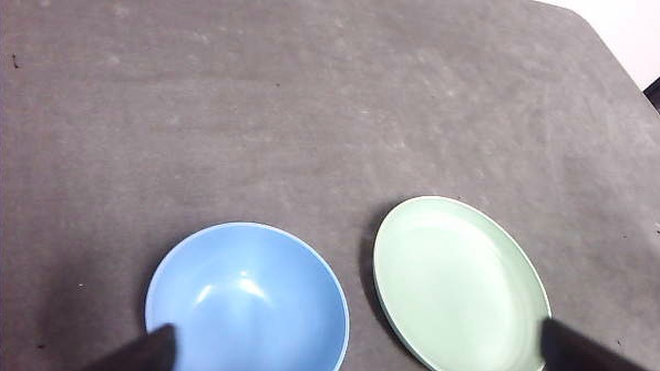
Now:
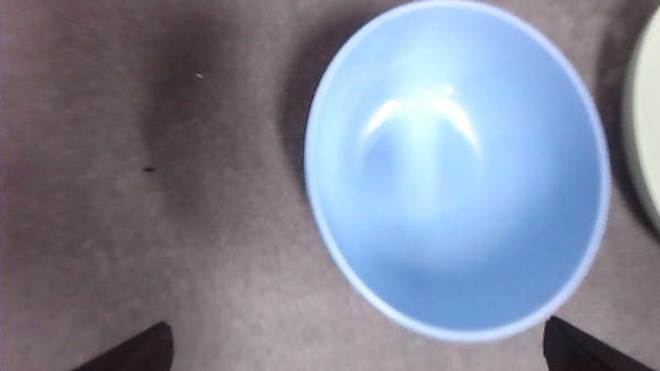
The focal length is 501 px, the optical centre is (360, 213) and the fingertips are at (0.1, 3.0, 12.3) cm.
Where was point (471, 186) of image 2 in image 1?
[271, 333]
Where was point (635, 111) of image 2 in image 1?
[377, 283]
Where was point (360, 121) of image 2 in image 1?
[190, 298]
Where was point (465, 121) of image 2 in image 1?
[263, 293]
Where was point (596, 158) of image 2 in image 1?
[342, 310]
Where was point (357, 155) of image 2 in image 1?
[189, 318]
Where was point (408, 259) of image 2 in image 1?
out of view
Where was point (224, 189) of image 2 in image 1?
[94, 355]
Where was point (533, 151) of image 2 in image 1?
[308, 307]
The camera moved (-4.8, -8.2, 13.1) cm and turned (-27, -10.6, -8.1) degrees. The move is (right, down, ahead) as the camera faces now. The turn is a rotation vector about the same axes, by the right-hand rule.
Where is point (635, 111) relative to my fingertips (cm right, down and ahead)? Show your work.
Match in image 1: (377, 283)
Lens distortion: small
With the camera's turn undone = (377, 283) rotated by (27, 10.6, 8.1) degrees = (483, 48)
Shift in x = 483 - 635 = -152 px
Pixels from centre = 483 - 360 = 123 px
Depth = (focal length · move right - pixels from centre · move ahead) / shift = (501 · (-4.8) - 123 · 13.1) / (-152) = (-2404.8 - 1611.3) / (-152) = -4016.1 / (-152) = 26.4 cm
Right of the camera ≈ 14.3 cm
Down from the camera ≈ -5.3 cm
Offset = (right, down, depth) - fingertips = (14.3, -5.3, 26.4) - (0.1, 3.0, 12.3) = (14.2, -8.3, 14.1) cm
Is that point where the fingertips would close? no
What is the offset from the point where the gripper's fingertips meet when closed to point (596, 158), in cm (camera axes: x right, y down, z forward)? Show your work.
Match in image 1: (342, 310)
Lens distortion: small
With the camera's turn undone = (342, 310) rotated by (27, 10.6, 8.1) degrees = (441, 72)
Shift in x = 441 - 596 = -155 px
Pixels from centre = 441 - 360 = 81 px
Depth = (focal length · move right - pixels from centre · move ahead) / shift = (501 · (-4.8) - 81 · 13.1) / (-155) = (-2404.8 - 1061.1) / (-155) = -3465.9 / (-155) = 22.4 cm
Right of the camera = (x - centre x) · depth / focal length = (596 - 360) · 22.4 / 501 = 10.6 cm
Down from the camera = (y - centre y) · depth / focal length = (158 - 213) · 22.4 / 501 = -2.5 cm
Offset = (right, down, depth) - fingertips = (10.6, -2.5, 22.4) - (0.1, 3.0, 12.3) = (10.5, -5.5, 10.1) cm
Is that point where the fingertips would close? no
